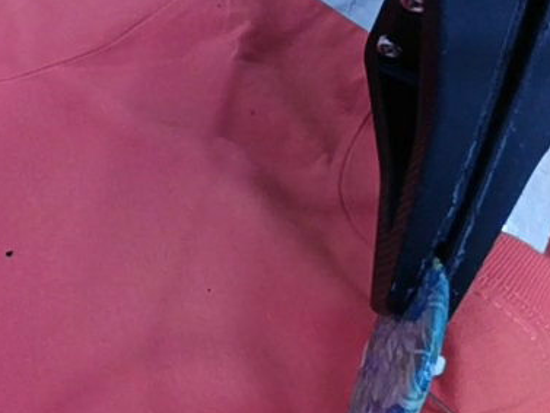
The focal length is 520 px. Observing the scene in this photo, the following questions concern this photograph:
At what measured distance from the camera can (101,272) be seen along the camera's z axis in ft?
0.590

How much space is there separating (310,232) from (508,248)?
0.236 feet

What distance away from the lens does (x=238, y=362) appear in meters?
0.166

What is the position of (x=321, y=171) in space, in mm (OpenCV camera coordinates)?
(18, -14, 200)

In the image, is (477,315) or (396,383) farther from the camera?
(477,315)

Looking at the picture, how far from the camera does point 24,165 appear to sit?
0.199 meters

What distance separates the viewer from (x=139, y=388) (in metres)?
0.162

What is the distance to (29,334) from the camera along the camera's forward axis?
168 mm

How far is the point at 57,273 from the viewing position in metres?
0.179

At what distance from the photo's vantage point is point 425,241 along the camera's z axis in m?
0.081

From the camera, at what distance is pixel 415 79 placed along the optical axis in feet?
0.384

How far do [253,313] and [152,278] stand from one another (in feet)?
0.124

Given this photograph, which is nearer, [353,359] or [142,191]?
[353,359]

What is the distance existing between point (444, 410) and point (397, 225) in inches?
3.65

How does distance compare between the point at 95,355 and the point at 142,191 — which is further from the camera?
the point at 142,191

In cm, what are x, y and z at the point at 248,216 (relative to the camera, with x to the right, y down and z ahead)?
(-1.0, 0.4, 19.1)

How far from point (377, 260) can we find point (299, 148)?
0.115 m

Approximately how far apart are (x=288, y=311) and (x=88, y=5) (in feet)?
0.614

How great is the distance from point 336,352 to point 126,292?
0.249ft

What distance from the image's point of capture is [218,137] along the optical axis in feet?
0.679

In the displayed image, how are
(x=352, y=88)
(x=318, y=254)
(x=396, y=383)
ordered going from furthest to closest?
1. (x=352, y=88)
2. (x=318, y=254)
3. (x=396, y=383)

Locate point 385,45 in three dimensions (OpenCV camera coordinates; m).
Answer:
(0.026, -0.038, 0.116)

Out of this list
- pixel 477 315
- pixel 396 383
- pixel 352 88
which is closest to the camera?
pixel 396 383
